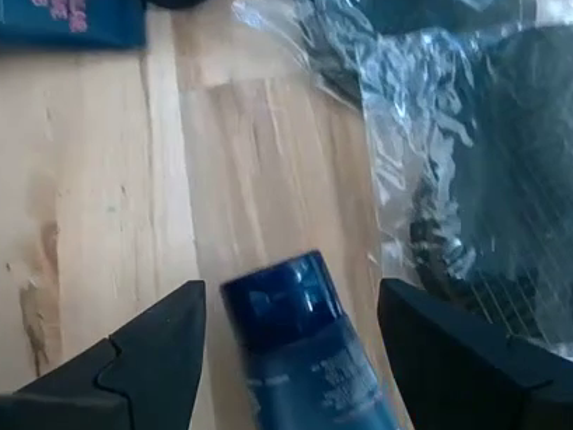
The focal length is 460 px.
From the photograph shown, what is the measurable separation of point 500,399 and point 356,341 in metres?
0.051

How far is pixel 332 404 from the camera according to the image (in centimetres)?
10.5

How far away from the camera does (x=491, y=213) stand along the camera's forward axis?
0.129 m

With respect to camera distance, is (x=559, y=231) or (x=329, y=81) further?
(x=329, y=81)

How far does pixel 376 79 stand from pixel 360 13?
21 millimetres

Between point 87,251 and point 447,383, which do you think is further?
point 87,251

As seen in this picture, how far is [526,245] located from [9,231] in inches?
6.02

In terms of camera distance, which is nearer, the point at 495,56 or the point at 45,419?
the point at 45,419

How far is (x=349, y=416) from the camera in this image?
0.105m

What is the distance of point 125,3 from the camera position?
0.498 feet

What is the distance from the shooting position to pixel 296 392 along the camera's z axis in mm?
105

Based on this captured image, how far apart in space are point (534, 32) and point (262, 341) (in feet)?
0.378

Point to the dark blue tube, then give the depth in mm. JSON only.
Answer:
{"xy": [297, 349], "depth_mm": 106}

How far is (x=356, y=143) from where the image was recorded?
0.145 metres

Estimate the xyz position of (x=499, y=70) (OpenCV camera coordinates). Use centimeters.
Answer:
(6.0, -4.1, 13.3)

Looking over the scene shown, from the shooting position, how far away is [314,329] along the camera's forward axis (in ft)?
0.351

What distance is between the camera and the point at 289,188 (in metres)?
0.142

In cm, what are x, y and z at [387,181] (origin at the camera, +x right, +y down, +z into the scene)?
(3.1, -1.0, 14.2)
